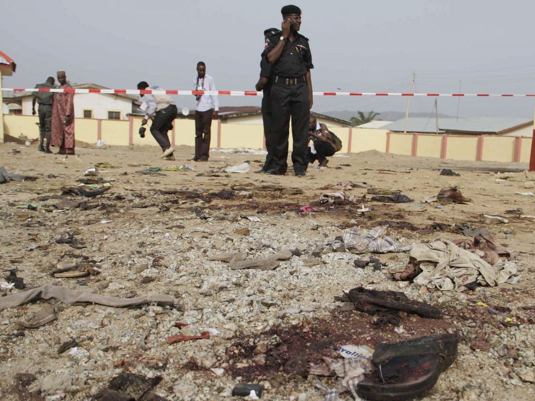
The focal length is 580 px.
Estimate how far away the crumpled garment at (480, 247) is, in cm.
389.1
